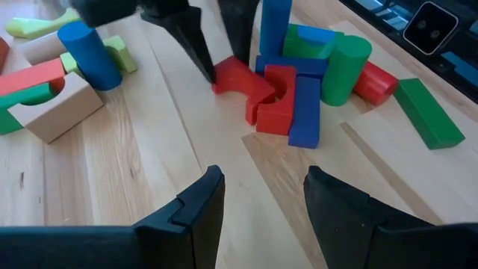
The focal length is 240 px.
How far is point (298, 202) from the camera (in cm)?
18.6
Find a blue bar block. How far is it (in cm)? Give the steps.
Position in the image: (80, 39)
Endpoints: (77, 64), (104, 47)
Size in the image = √((104 - 77)² + (64 - 47)²) = 32 px
Real size ≈ 2.9 cm
Distance = focal length × real size / size in the image = 240 × 2.9 / 32 = 21.8 cm
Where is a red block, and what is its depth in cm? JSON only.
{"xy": [276, 112], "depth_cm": 19.8}
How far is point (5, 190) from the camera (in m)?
0.193
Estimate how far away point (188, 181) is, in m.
0.196
